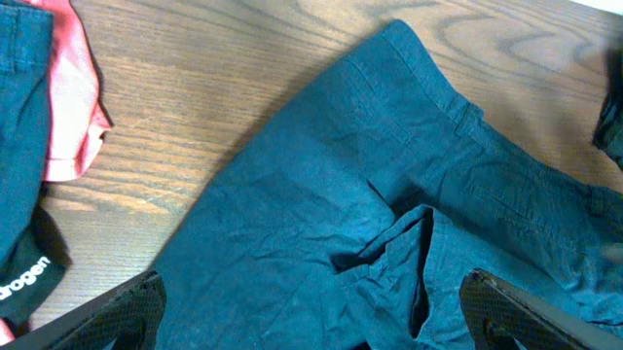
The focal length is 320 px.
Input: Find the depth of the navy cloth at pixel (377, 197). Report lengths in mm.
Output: about 311 millimetres
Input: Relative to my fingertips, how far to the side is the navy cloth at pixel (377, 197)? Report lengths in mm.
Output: right by 62 millimetres
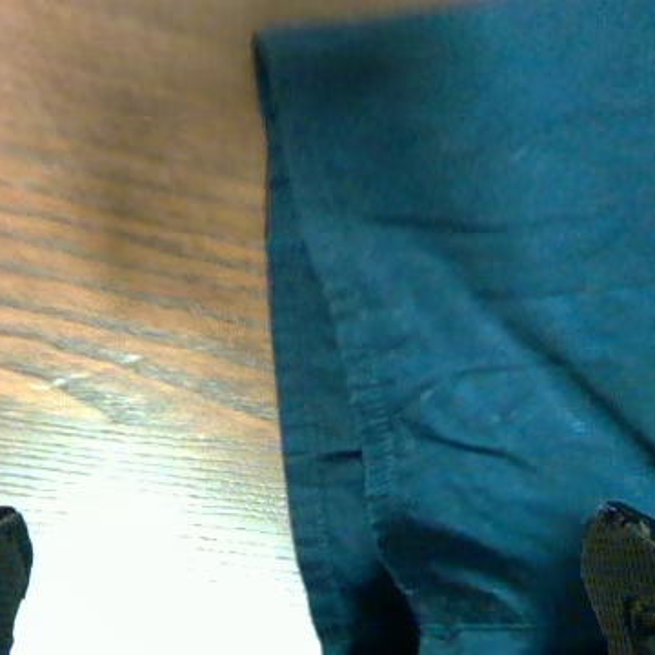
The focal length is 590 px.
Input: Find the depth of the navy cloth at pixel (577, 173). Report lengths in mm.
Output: about 243 millimetres
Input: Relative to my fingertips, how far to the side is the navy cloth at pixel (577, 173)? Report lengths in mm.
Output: right by 112 millimetres
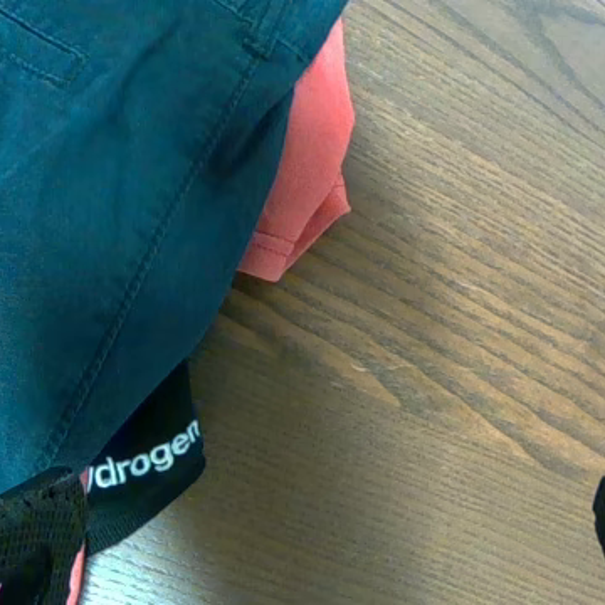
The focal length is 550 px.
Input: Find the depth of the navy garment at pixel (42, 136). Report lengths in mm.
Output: about 177 millimetres
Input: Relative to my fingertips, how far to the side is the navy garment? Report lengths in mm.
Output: left by 98 millimetres
